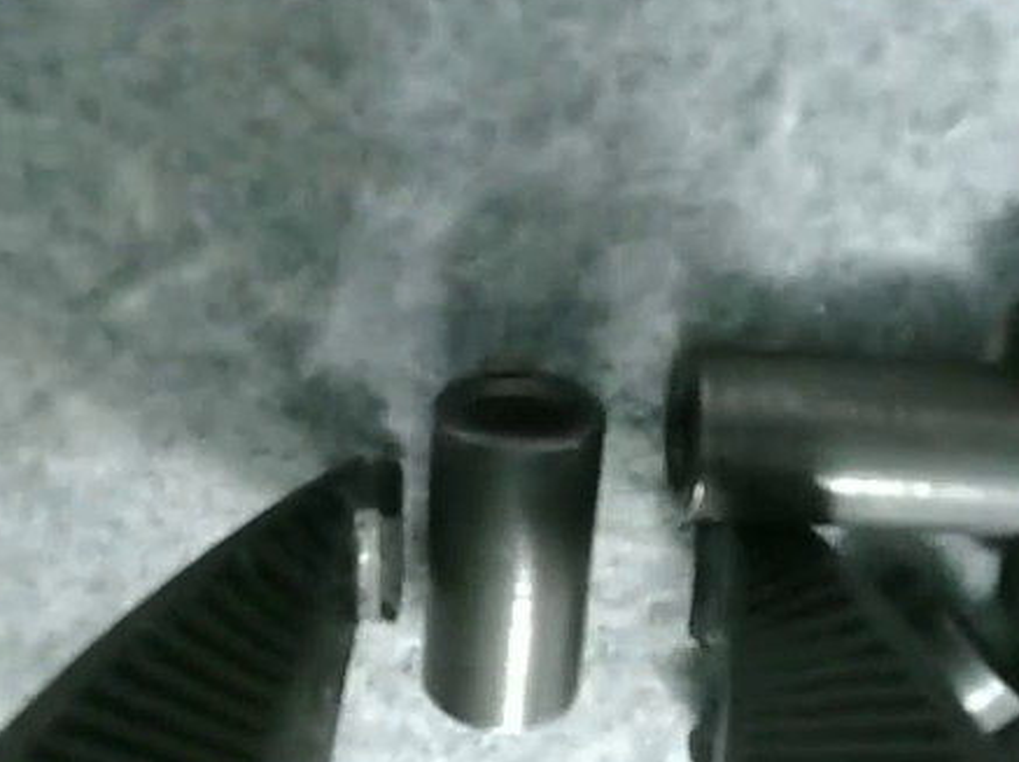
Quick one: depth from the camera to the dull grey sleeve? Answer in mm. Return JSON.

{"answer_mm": 110}

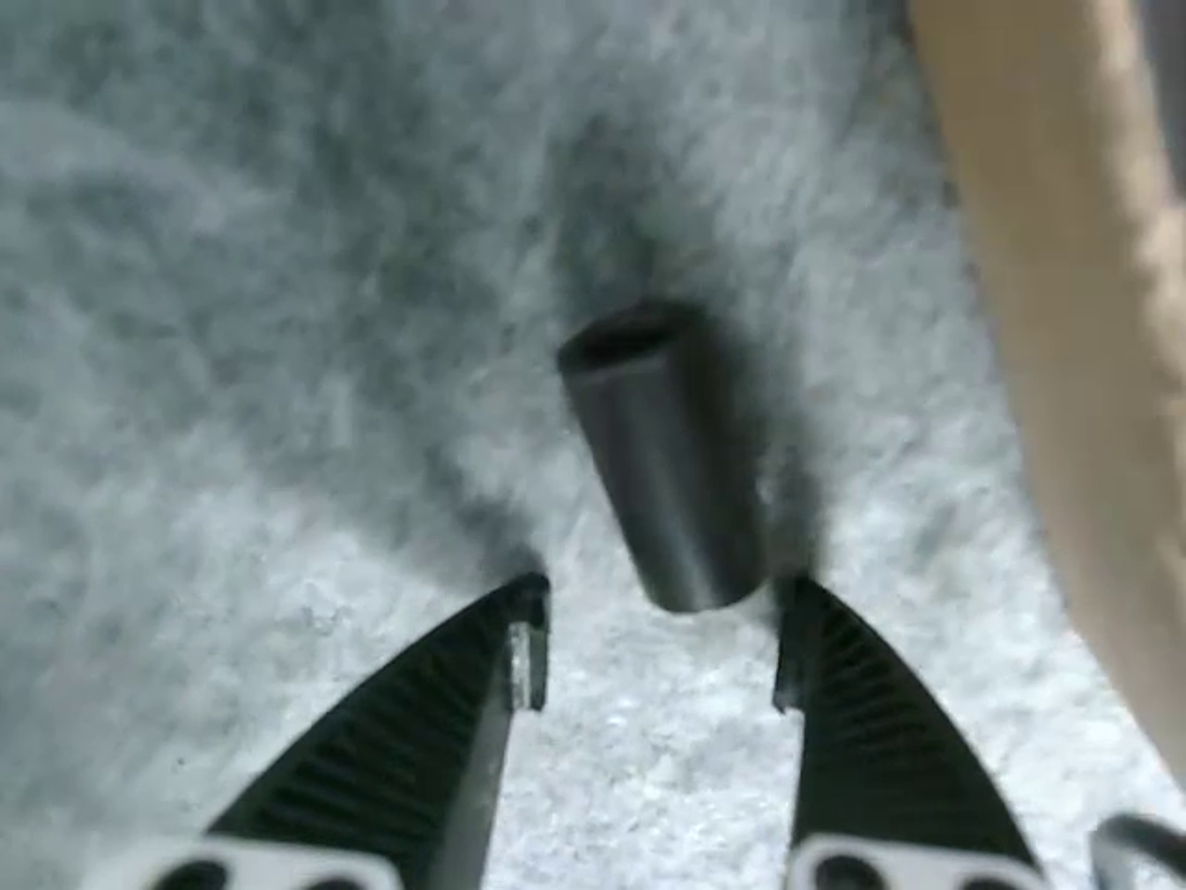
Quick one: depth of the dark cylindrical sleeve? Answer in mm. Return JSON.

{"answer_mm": 92}

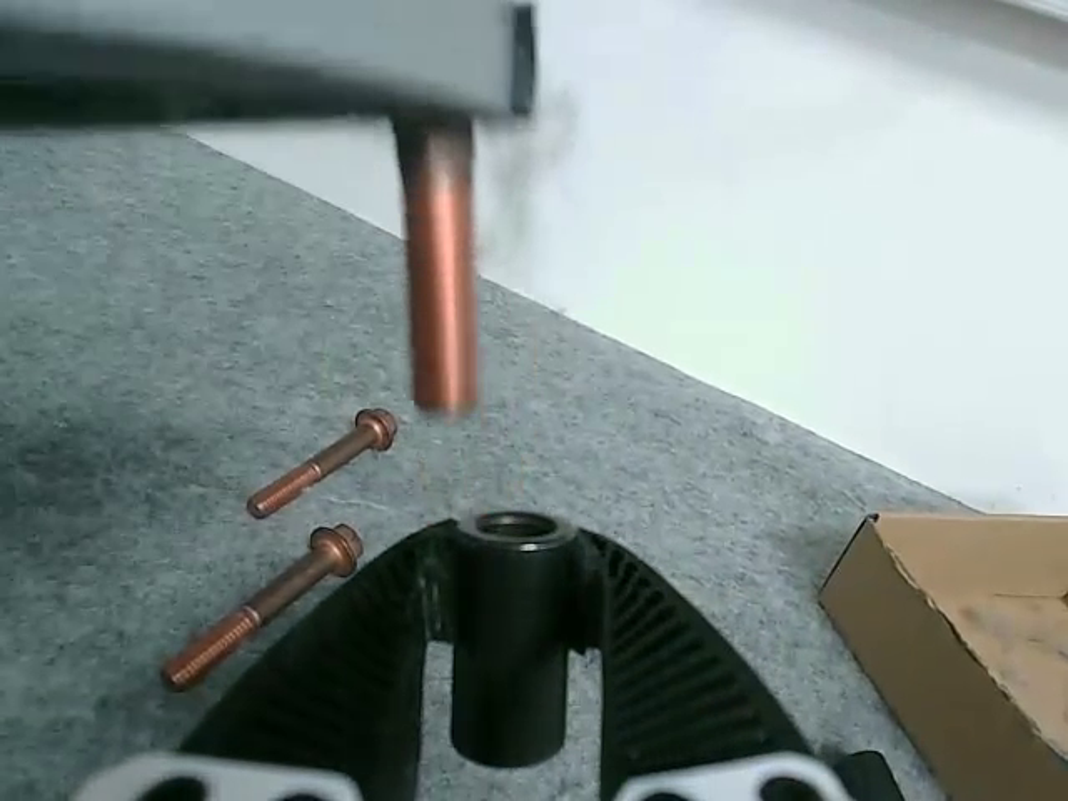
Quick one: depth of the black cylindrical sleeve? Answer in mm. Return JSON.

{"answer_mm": 114}

